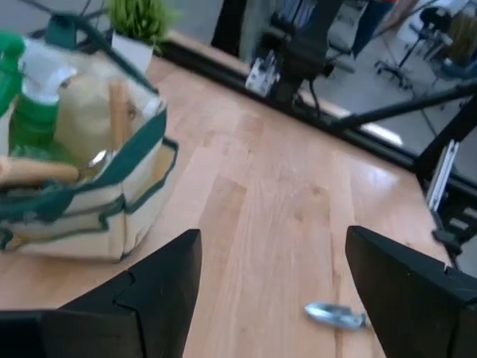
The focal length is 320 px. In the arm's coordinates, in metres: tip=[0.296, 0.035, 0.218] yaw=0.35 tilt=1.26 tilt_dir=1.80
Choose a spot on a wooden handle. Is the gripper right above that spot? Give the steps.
Wooden handle: pixel (8, 170)
Spot straight below the gripper: below the image
Gap right in the image ≈ -0.124 m
Gap up in the image ≈ 0.072 m
Image right, in the arm's axes = (cos(yaw), sin(yaw)) = (cos(0.35), sin(0.35)) = (0.939, 0.343)
Image up, in the arm's axes = (-sin(yaw), cos(yaw)) = (-0.343, 0.939)
Move = gap right * image right + gap up * image up = -0.124 * (0.939, 0.343) + 0.072 * (-0.343, 0.939) = (-0.141, 0.025) m
Goal = tip + move = (0.296, 0.035) + (-0.141, 0.025) = (0.155, 0.060) m
Length of the move = sqrt((-0.141)^2 + 0.025^2) = 0.143 m
Lined up (within 0.02 m)? 0.143 >= 0.02, so no
